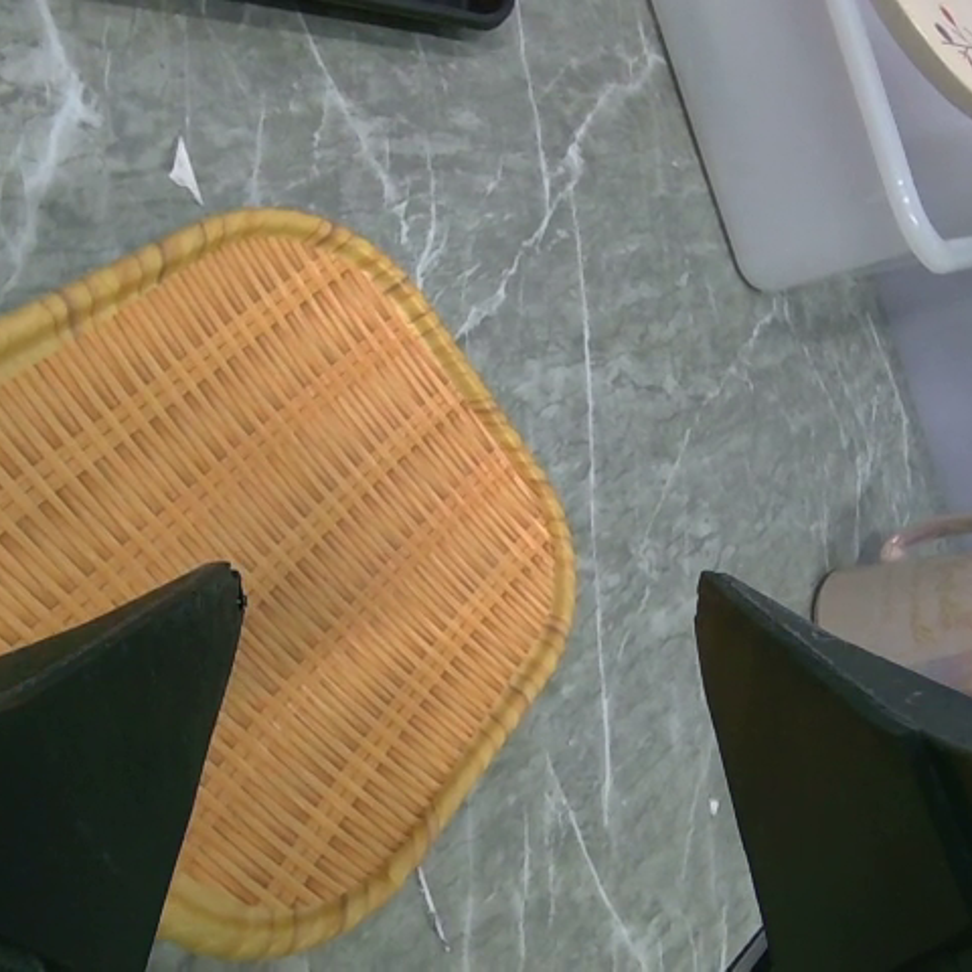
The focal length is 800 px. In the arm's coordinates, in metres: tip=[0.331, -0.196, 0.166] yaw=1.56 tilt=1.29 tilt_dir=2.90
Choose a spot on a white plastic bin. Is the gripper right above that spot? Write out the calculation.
White plastic bin: at (845, 167)
Where the gripper would land: (191, 655)
Offset right in the picture ≈ 0.296 m
Offset up in the picture ≈ 0.294 m
Picture right, in the arm's axes = (cos(yaw), sin(yaw)) = (cos(1.56), sin(1.56)) = (0.011, 1.000)
Picture up, in the arm's axes = (-sin(yaw), cos(yaw)) = (-1.000, 0.011)
Move = offset right × picture right + offset up × picture up = 0.296 × (0.011, 1.000) + 0.294 × (-1.000, 0.011) = (-0.291, 0.299) m
Target = tip + move = (0.331, -0.196) + (-0.291, 0.299) = (0.040, 0.103) m
Distance to move = √((-0.291)² + 0.299²) = 0.417 m
Lined up (within 0.02 m)? 0.417 ≥ 0.02, so no
